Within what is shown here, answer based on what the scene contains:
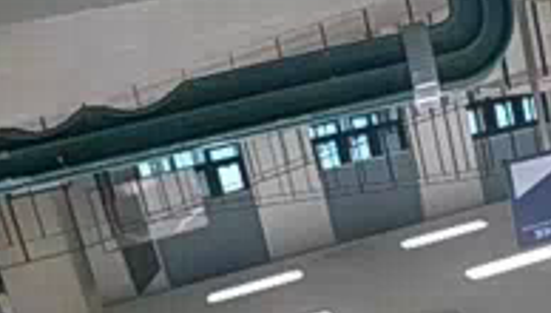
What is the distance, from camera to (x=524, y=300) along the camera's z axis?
4542 mm

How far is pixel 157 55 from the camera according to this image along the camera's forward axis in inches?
161.32

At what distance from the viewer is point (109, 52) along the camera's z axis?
13.330ft

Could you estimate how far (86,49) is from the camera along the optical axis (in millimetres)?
4051

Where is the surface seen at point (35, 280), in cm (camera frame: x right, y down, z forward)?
(-231.7, 124.3, 646.8)

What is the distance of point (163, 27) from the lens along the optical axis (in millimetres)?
4021

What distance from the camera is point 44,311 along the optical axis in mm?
6484

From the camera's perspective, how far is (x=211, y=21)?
402.0cm

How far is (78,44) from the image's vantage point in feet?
13.236

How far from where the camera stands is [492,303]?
184.88 inches
